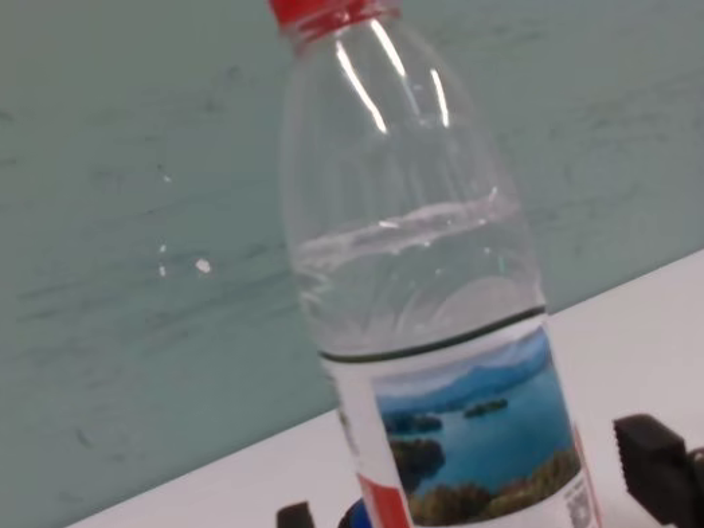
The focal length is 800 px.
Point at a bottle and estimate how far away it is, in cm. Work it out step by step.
Pixel: (413, 254)
Edges: (302, 309), (530, 244)
Size in pixels = √((530 - 302)² + (309 - 244)²) = 237 px
Real size ≈ 5.9 cm
Depth = focal length × real size / size in pixels = 800 × 5.9 / 237 = 19.9 cm
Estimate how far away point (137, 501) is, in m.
0.499
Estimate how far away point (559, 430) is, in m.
0.203
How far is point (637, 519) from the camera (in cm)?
33.1
